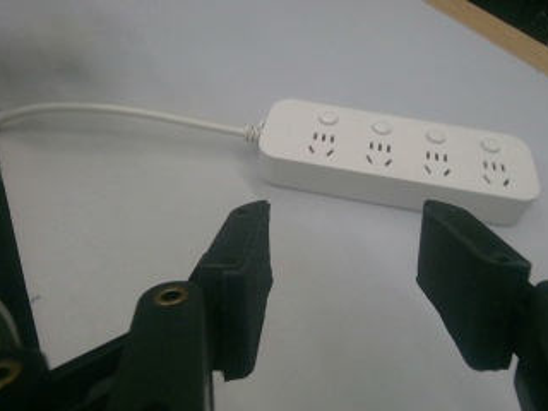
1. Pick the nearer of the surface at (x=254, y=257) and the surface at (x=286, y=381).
the surface at (x=254, y=257)
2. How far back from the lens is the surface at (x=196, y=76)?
37.3 cm
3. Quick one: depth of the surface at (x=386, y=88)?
36.5 cm
